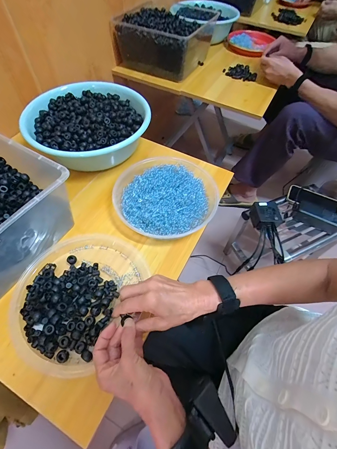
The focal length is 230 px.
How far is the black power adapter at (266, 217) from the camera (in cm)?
74.0
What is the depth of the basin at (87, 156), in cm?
60.2
